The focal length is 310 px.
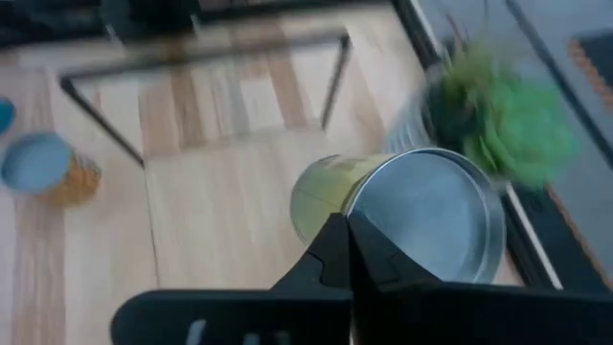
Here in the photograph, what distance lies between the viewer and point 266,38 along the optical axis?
0.458m

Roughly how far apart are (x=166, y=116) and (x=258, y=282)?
24.2cm

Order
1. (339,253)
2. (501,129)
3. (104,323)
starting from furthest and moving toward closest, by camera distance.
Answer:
(501,129) → (339,253) → (104,323)

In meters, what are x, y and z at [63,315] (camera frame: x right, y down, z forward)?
(-0.245, 0.140, 0.307)

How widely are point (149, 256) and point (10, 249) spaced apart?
14.1 cm

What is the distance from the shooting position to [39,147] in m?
0.311

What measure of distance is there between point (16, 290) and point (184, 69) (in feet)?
1.013

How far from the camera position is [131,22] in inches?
16.43

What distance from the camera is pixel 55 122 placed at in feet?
1.236

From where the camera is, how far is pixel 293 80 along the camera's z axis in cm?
43.6

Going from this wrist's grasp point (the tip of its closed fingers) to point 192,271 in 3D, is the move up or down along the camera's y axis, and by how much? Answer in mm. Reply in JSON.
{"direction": "down", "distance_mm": 73}

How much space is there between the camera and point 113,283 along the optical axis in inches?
12.66

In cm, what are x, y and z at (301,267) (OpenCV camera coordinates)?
(-0.2, 2.0, 6.8)

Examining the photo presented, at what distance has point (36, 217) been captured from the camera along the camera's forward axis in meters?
0.336

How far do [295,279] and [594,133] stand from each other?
1994 millimetres

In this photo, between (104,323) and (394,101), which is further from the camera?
(394,101)

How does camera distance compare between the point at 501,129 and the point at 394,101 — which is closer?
the point at 501,129

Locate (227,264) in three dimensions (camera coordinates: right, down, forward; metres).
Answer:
(-0.080, 0.087, 0.300)

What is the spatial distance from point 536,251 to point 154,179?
0.439m

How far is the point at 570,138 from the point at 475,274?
21.0cm

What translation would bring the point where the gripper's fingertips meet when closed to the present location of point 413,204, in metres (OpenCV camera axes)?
(0.032, -0.006, 0.019)

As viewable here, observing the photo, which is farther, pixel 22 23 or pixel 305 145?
pixel 22 23

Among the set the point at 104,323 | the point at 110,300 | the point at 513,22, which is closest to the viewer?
the point at 104,323

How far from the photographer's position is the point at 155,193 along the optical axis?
0.316 m

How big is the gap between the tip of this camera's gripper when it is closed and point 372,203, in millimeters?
22

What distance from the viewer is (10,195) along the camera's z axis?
341 millimetres

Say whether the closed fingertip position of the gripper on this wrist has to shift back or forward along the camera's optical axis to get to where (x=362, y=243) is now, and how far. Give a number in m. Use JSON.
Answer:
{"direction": "back", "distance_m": 0.028}
